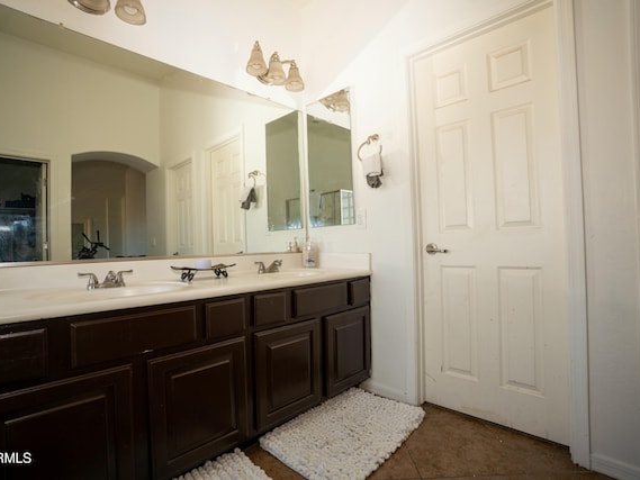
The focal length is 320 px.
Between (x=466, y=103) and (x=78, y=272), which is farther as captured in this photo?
(x=466, y=103)

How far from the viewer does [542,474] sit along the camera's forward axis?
1.33 m

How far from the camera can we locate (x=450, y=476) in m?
1.34

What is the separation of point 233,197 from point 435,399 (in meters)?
1.78

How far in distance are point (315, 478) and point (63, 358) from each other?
104 cm

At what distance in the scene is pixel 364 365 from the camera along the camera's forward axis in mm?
2024

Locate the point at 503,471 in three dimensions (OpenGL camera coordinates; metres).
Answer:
(0.77, -0.98, -1.36)

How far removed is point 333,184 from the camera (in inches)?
91.3

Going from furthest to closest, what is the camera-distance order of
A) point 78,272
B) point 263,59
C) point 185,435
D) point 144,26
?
point 263,59
point 144,26
point 78,272
point 185,435

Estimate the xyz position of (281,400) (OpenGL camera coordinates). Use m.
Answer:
(-0.19, -0.78, -1.53)

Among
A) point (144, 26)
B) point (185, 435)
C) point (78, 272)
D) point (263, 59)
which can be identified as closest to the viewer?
point (185, 435)

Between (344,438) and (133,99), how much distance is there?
2052 mm

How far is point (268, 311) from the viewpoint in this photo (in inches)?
58.1

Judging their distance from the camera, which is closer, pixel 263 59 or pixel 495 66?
pixel 495 66

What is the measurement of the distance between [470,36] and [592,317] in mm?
1514

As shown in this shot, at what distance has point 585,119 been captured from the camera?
4.48 feet

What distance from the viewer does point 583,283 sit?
137 centimetres

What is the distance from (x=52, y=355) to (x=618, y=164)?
6.97ft

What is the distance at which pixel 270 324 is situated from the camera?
150 cm

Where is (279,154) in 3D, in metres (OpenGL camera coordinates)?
(-0.31, 0.66, -2.41)

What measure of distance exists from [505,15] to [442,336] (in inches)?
68.2

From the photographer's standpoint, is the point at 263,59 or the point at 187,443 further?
the point at 263,59

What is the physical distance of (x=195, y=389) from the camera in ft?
3.98
